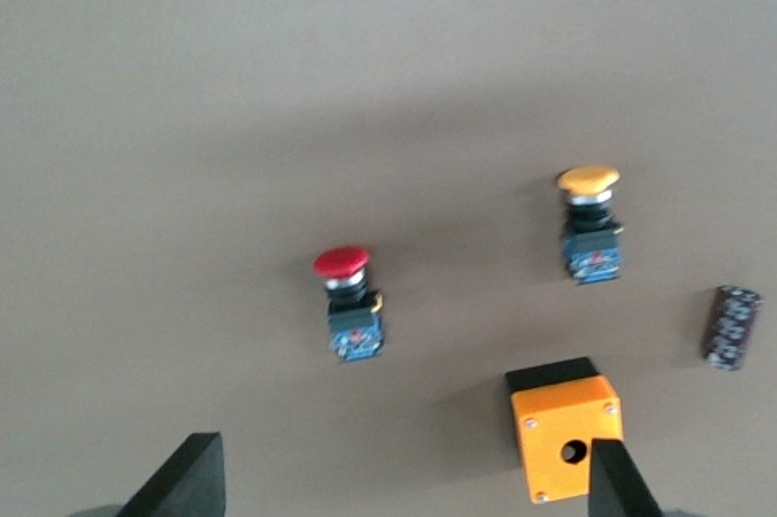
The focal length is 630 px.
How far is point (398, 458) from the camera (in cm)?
51.3
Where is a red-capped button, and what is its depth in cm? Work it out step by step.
Position in the image: (340, 263)
Opposite edges: (315, 263), (366, 263)
Span in the image = 366 - 315 = 51 px
Real span ≈ 3.7 cm
Distance = focal length · real span / span in the image = 630 · 3.7 / 51 = 45.7 cm
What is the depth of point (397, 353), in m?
0.486
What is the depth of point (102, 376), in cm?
46.6
